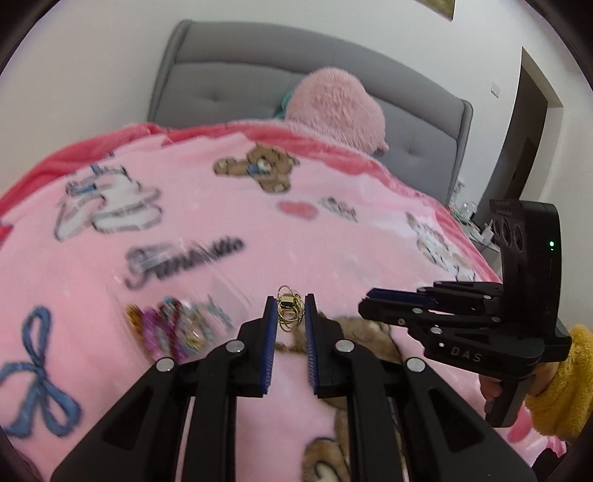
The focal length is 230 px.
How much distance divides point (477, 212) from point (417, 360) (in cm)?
166.8

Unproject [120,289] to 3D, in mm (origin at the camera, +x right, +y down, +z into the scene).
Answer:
(-186, 43, 191)

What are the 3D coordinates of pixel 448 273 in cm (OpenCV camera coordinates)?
(32.5, 5.0, 39.8)

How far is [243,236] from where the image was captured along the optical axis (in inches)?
12.57

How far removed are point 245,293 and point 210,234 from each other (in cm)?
10.5

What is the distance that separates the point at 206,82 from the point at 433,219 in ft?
3.437

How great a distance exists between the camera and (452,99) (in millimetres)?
780

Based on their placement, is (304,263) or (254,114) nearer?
(304,263)

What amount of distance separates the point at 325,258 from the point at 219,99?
846 millimetres

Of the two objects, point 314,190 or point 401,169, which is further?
point 401,169

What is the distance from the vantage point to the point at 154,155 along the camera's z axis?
43.2 cm

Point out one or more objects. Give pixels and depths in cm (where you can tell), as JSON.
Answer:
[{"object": "gold ring-shaped earring", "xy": [288, 310]}, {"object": "grey headboard", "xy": [230, 85], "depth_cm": 74.7}, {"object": "clear plastic tray", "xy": [208, 297]}, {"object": "fluffy pink pillow", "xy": [334, 108], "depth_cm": 67.7}, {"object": "pink blanket", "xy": [222, 208], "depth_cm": 36.1}]

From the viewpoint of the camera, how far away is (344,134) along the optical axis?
74.0 centimetres

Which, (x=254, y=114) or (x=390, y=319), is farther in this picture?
(x=254, y=114)

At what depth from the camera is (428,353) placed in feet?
0.356

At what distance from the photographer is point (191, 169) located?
44.1cm

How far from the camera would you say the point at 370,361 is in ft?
0.226

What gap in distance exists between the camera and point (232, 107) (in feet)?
2.548
